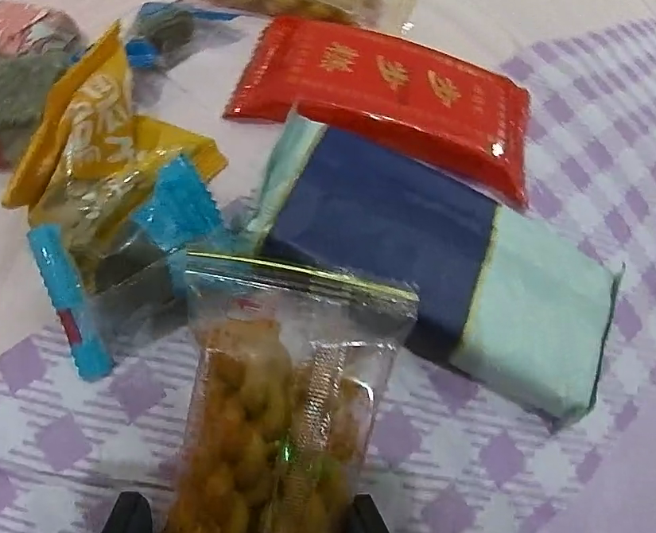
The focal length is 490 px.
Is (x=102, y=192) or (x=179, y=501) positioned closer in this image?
(x=179, y=501)

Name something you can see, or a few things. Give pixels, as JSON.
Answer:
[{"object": "clear fried-snack packet", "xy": [281, 445]}]

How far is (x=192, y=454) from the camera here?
9.4cm

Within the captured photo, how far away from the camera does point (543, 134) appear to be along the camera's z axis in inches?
7.04

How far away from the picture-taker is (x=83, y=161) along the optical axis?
0.392 feet

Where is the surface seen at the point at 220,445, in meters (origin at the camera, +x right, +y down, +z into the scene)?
(-0.022, 0.036, 0.093)

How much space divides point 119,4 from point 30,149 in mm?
114

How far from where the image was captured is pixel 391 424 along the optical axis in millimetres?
119

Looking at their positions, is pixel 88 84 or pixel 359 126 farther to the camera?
pixel 359 126

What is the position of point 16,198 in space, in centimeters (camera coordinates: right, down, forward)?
(-8.2, -2.3, 11.2)

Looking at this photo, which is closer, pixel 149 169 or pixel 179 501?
pixel 179 501

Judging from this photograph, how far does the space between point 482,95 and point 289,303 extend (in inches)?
4.48

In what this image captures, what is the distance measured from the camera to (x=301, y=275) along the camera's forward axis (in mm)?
111

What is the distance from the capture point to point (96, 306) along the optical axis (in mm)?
110

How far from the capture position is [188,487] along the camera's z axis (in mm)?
90

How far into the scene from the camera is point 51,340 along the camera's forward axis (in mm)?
115

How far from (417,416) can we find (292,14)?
166 millimetres

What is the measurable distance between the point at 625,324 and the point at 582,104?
0.340ft
